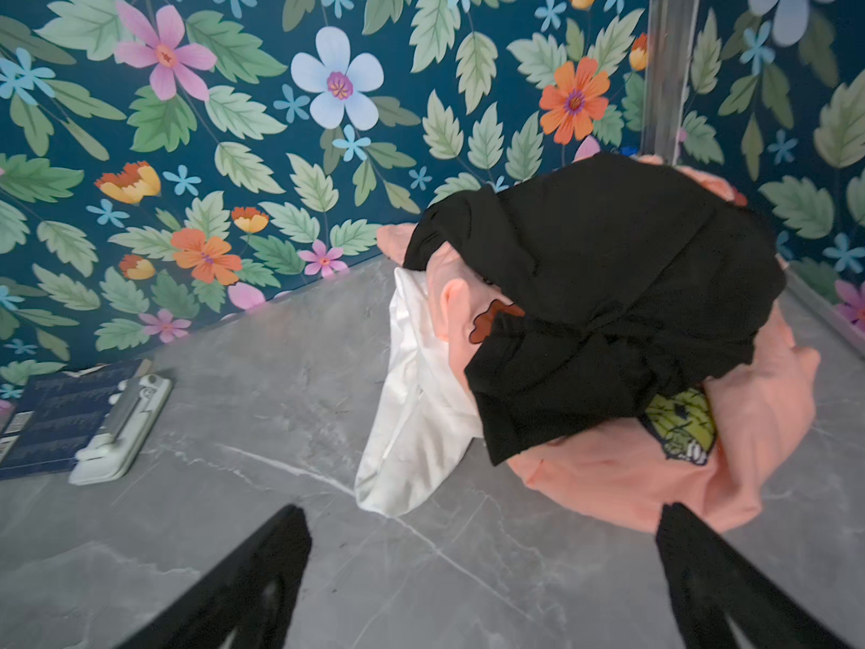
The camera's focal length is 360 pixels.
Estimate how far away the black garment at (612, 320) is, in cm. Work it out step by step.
Physical size ≈ 19.4 cm
Edge pixels: (561, 170), (643, 411)
Apparent size = √((643 - 561)² + (411 - 170)²) = 255 px
Distance from the camera = focal length × physical size / apparent size = 360 × 19.4 / 255 = 27.4 cm
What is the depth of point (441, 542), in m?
0.26
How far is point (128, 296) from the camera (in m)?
0.48
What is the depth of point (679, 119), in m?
0.45
